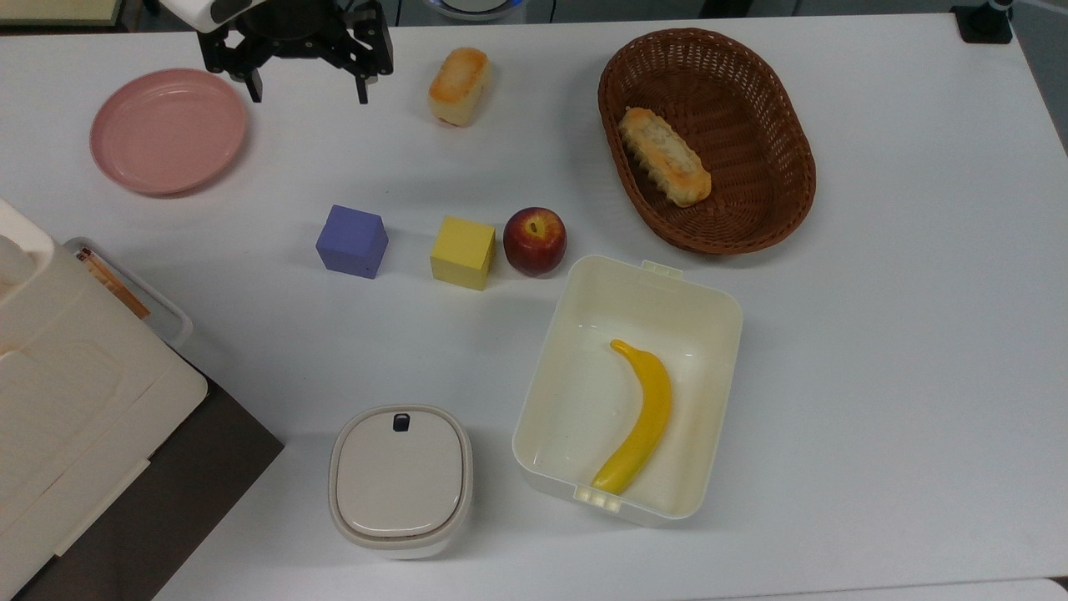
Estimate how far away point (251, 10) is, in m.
0.531
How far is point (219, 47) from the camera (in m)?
0.599
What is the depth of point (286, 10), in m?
0.530
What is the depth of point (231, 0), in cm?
48.1
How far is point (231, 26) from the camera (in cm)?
58.5
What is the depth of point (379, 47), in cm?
60.6
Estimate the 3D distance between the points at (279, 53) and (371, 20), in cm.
8.5
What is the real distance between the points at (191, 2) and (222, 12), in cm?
2.1
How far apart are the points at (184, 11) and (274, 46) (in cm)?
12.2
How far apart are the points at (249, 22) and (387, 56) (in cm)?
12.3
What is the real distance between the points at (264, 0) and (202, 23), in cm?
5.7
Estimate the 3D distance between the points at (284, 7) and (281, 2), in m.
0.005
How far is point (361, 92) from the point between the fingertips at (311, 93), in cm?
5.1
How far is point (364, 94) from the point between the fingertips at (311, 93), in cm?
5.2
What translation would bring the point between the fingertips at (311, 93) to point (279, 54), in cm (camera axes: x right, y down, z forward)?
-0.6, -1.2, -6.8
